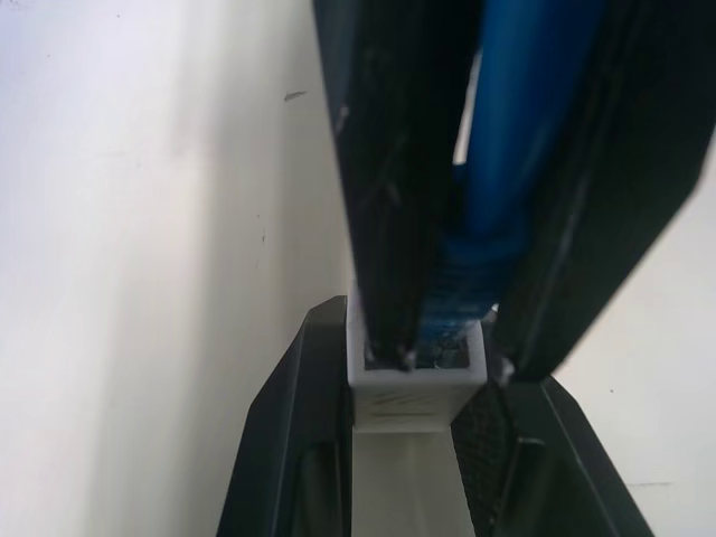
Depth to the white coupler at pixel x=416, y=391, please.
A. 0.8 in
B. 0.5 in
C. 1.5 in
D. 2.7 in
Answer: D. 2.7 in
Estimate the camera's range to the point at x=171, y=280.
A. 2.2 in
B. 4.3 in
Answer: B. 4.3 in
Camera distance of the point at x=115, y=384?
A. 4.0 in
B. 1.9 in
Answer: A. 4.0 in
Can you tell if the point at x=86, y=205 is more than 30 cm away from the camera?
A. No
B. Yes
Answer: A. No
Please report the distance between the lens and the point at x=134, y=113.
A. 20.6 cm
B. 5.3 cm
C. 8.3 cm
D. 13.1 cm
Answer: D. 13.1 cm
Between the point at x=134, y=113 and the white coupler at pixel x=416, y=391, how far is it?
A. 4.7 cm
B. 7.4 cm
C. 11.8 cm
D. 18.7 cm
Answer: C. 11.8 cm
